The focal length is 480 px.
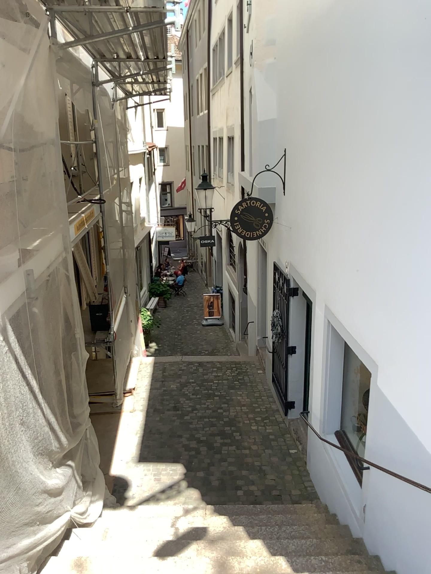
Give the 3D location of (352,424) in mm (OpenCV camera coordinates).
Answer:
(1257, 1281, 4414)

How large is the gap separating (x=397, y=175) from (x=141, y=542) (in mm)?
3296

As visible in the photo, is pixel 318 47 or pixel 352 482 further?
pixel 318 47

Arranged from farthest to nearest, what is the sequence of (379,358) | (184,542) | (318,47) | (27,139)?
(318,47), (184,542), (379,358), (27,139)

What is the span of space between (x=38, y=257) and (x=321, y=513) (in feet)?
11.7

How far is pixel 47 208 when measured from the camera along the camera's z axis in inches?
138

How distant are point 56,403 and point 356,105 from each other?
3.07 meters

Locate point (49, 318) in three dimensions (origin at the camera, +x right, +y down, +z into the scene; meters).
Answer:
(-1.21, 0.24, 3.47)

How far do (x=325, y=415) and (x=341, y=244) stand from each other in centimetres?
191

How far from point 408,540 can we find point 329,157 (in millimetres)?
2976

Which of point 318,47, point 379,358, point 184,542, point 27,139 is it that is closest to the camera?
point 27,139

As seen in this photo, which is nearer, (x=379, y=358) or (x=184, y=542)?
(x=379, y=358)

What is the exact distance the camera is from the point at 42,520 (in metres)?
3.17

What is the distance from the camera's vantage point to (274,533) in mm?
4082

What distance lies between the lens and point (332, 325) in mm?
4516

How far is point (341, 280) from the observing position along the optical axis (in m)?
4.03

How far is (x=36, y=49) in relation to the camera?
2822 mm

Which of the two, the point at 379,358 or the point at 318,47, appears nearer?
the point at 379,358

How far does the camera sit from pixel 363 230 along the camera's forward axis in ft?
11.4

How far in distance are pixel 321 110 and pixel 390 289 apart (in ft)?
6.94

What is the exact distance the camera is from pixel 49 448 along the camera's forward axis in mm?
3229

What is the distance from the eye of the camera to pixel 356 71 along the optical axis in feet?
11.3

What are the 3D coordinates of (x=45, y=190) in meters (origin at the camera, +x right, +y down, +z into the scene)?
(-1.23, -0.68, 3.44)
